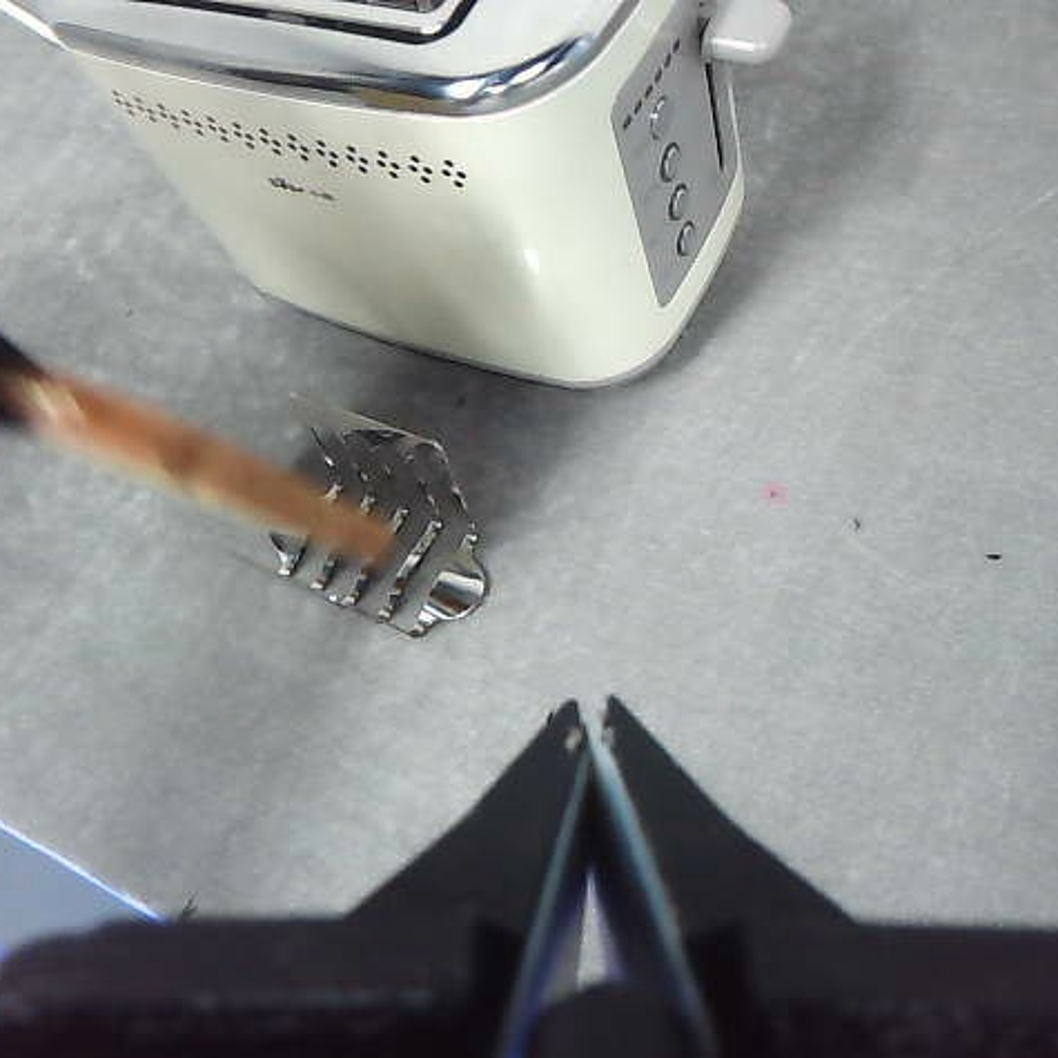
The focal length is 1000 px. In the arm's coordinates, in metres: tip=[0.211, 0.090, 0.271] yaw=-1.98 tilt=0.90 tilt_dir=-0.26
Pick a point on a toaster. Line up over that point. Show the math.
Toaster: at (493, 183)
Spot straight below the gripper: (723, 990)
Gap right in the image: about -0.055 m
Gap up in the image: about 0.232 m
Image right, in the arm's axes = (cos(yaw), sin(yaw)) = (cos(-1.98), sin(-1.98)) = (-0.398, -0.917)
Image up, in the arm's axes = (-sin(yaw), cos(yaw)) = (0.917, -0.398)
Move = gap right * image right + gap up * image up = -0.055 * (-0.398, -0.917) + 0.232 * (0.917, -0.398) = (0.235, -0.042) m
Goal = tip + move = (0.211, 0.090) + (0.235, -0.042) = (0.446, 0.048) m
Length of the move = sqrt(0.235^2 + (-0.042)^2) = 0.239 m
Lined up before moving (within 0.02 m)? 0.239 >= 0.02, so no
